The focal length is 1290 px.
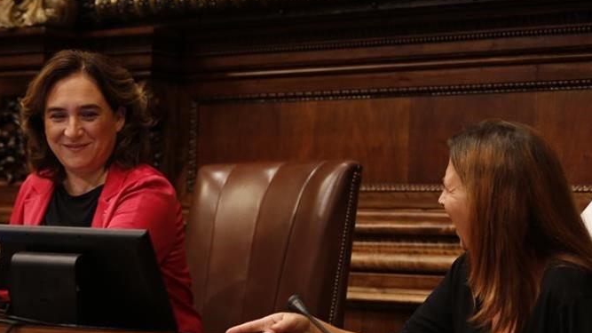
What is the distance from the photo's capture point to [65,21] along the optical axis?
163 inches

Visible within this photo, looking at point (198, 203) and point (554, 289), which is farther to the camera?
point (198, 203)

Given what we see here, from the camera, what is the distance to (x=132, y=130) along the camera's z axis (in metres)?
3.04

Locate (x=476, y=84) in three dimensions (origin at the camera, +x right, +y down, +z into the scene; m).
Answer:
(0.49, -0.22, 3.52)

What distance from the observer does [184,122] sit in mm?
4095

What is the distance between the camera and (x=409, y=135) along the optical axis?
363 cm

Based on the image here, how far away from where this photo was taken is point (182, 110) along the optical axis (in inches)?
162

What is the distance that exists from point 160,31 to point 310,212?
1.33 metres

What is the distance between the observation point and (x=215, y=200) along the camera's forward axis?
3039 mm

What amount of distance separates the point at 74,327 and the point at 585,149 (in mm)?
1701

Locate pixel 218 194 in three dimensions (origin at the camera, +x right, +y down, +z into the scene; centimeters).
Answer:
(-18, 6, 304)

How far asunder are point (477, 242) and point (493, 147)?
0.54 feet

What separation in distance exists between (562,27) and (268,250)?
1.06 meters

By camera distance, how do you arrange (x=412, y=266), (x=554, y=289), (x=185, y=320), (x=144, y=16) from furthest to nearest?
(x=144, y=16) → (x=412, y=266) → (x=185, y=320) → (x=554, y=289)

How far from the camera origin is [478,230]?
7.13 ft

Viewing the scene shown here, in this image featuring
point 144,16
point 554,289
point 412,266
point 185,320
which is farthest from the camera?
point 144,16

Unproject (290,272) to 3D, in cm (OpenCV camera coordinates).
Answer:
(-1, 23, 284)

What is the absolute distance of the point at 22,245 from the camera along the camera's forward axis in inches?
87.9

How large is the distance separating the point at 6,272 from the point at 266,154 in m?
1.70

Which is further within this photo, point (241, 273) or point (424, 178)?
point (424, 178)

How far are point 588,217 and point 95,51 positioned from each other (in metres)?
1.91

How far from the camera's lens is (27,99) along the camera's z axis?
3078 millimetres
